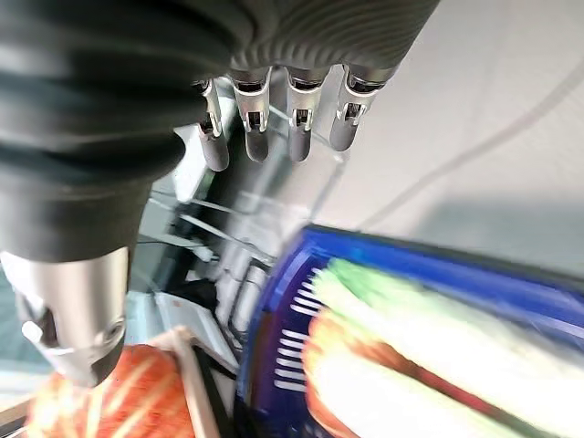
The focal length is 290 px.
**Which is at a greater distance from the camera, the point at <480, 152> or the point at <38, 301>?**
the point at <480, 152>

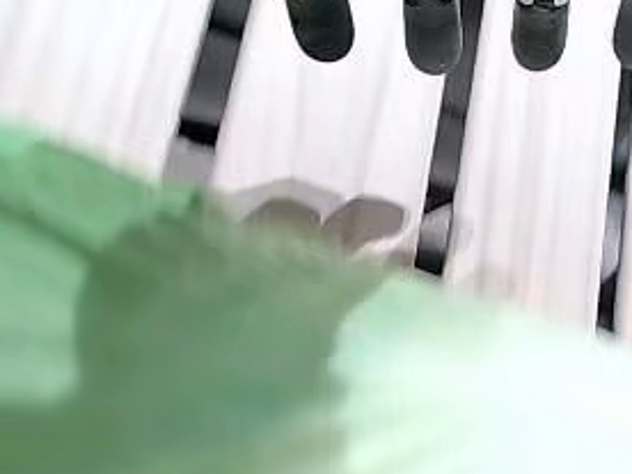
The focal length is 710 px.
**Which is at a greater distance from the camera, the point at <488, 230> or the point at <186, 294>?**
the point at <488, 230>

